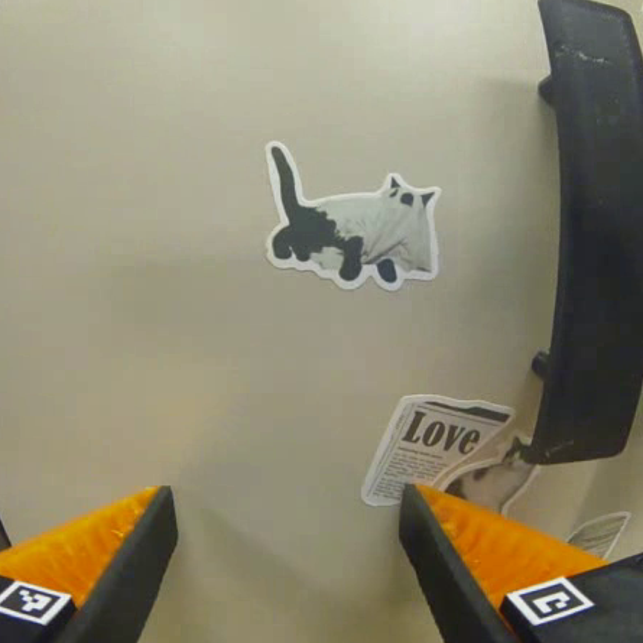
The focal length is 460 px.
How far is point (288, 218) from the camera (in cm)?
13.6
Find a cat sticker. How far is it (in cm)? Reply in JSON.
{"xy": [359, 230], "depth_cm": 13.5}
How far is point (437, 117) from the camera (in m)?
0.131
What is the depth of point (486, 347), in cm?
13.6
